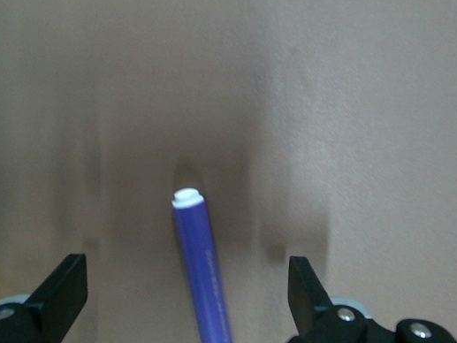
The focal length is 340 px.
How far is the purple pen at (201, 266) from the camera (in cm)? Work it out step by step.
Physical span ≈ 1.4 cm
Edges: (187, 269), (216, 263)
Apparent span = √((216 − 187)² + (269 − 263)²) = 30 px
Depth = focal length × physical span / apparent span = 340 × 1.4 / 30 = 15.9 cm
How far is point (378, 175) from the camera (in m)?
0.16
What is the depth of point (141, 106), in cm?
16.5
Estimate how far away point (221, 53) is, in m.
0.16
